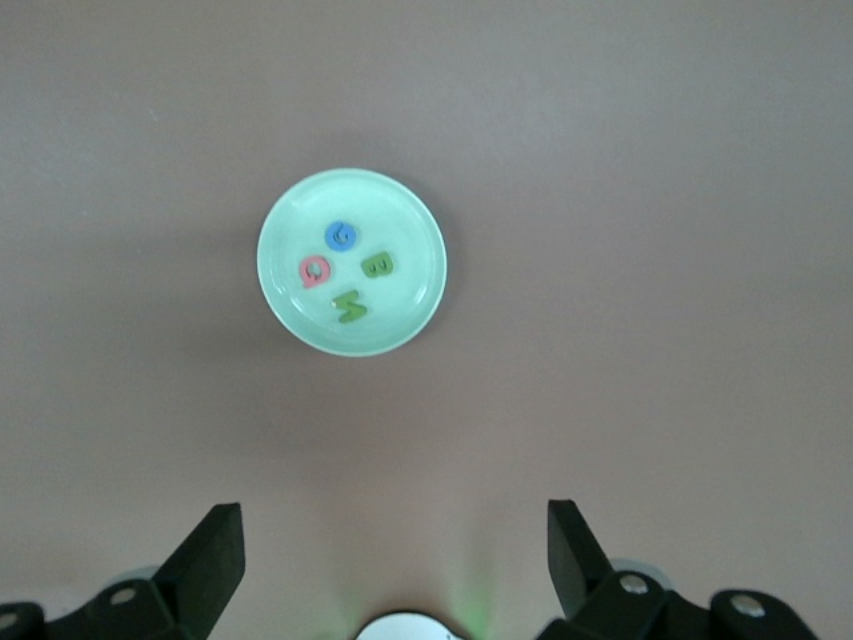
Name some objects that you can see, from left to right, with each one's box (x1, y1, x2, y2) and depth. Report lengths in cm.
1. mint green plate: [257, 168, 446, 356], 56.2 cm
2. pink letter: [300, 256, 331, 288], 56.2 cm
3. green letter: [332, 289, 368, 324], 57.1 cm
4. green letter: [361, 252, 395, 279], 56.1 cm

